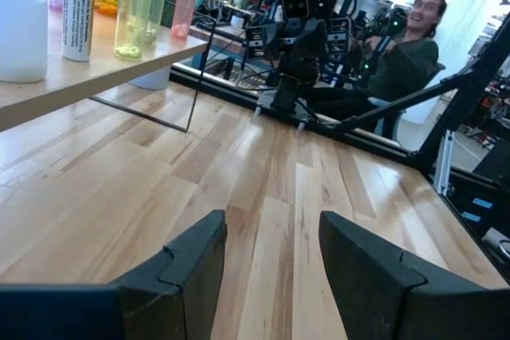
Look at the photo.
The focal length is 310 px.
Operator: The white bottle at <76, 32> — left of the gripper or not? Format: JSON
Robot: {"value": true}
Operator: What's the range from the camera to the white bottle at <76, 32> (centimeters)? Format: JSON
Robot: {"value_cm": 20.0}
